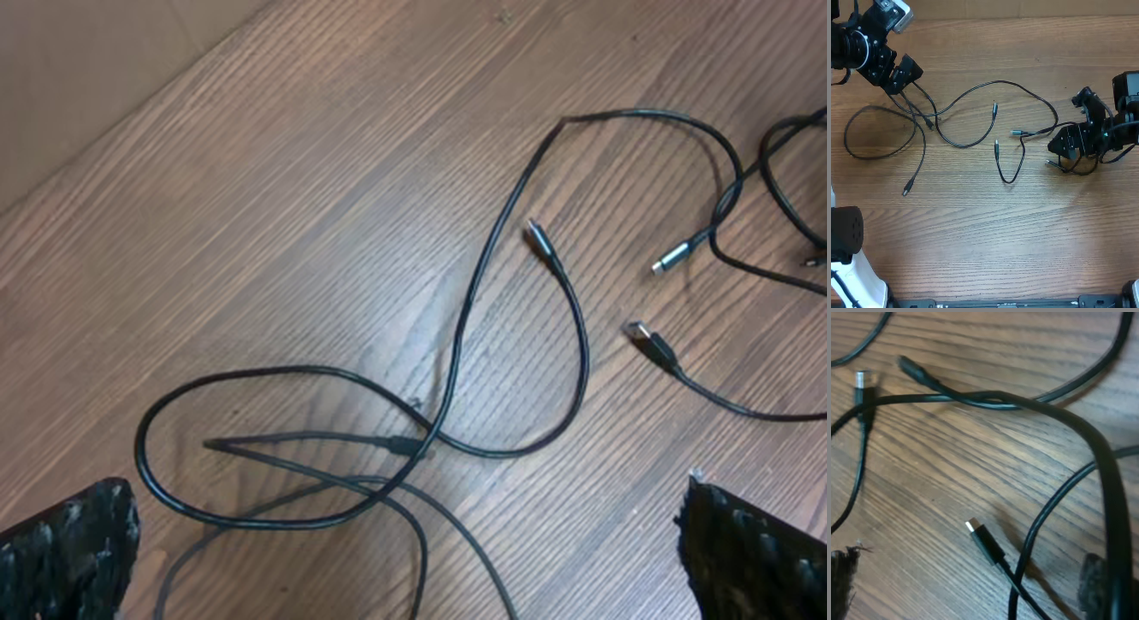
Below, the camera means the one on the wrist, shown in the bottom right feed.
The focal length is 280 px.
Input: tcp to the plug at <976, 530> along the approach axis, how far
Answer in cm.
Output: 6.1
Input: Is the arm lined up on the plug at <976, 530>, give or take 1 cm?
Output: no
